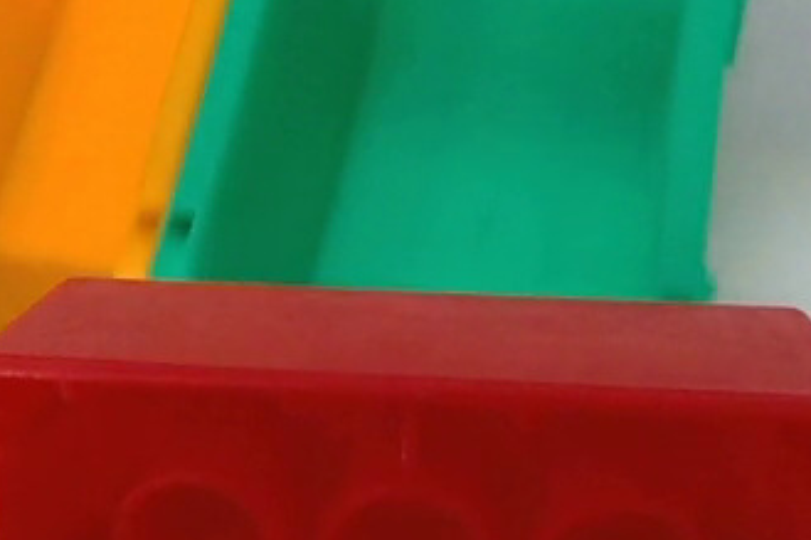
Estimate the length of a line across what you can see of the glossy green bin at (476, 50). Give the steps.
Actual size ~ 11.9 cm
Edge pixels: (225, 31), (732, 51)
Size in pixels = sqrt((732 - 225)**2 + (51 - 31)**2) = 507 px
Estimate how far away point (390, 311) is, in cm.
7.8
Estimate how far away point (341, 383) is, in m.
0.065
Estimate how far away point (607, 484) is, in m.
0.065
